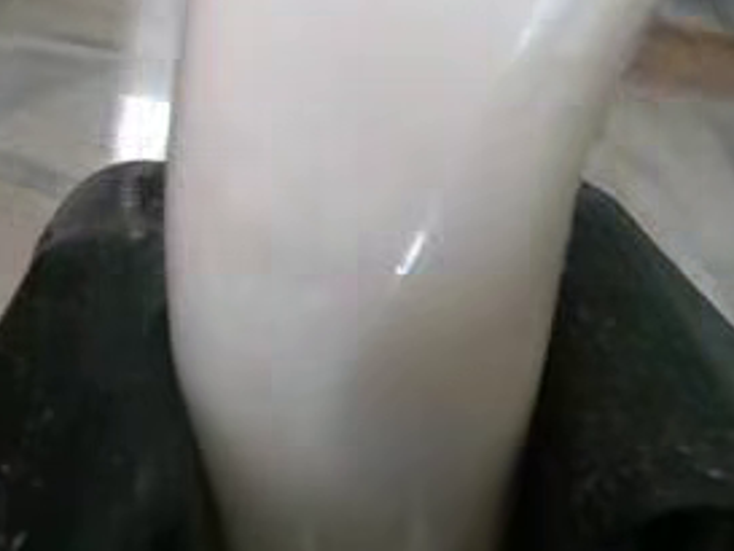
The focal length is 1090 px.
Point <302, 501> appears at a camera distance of 6.3 cm.
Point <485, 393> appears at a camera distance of 6.3 cm.
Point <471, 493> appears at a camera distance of 6.6 cm.
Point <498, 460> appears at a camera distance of 6.6 cm.
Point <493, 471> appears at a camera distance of 6.6 cm.
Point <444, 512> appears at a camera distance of 6.6 cm.
